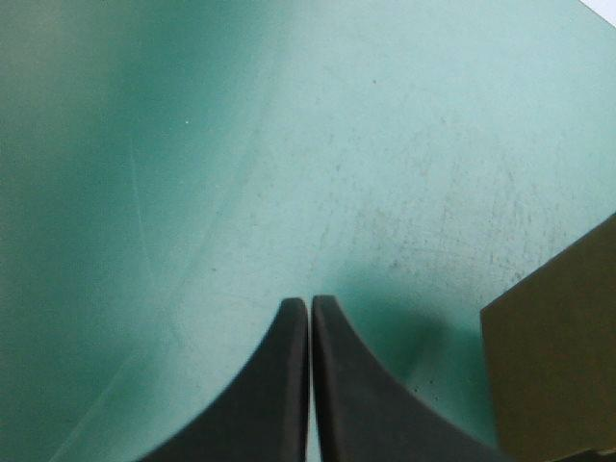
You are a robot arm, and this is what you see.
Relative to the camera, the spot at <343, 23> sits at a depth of 371 millimeters.
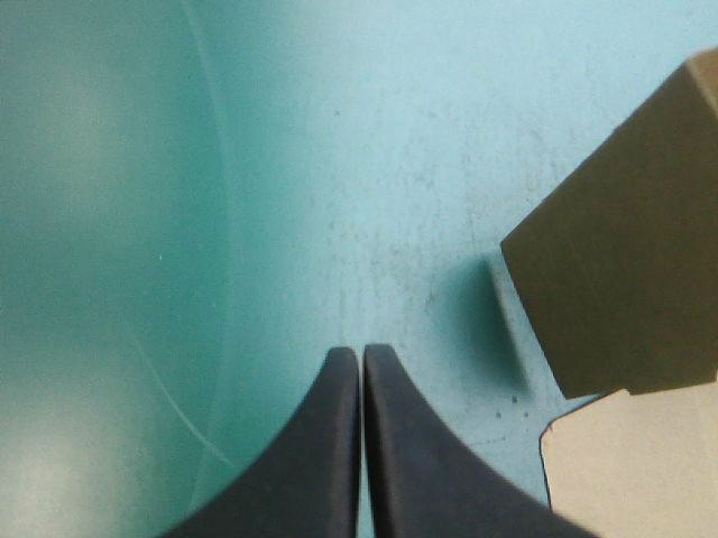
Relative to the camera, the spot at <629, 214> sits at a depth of 217 millimeters.
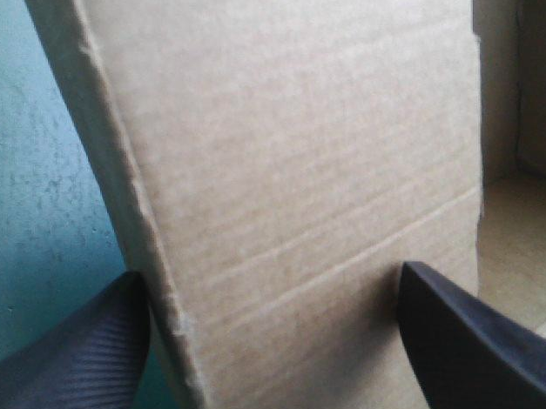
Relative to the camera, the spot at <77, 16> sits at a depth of 70 millimeters.
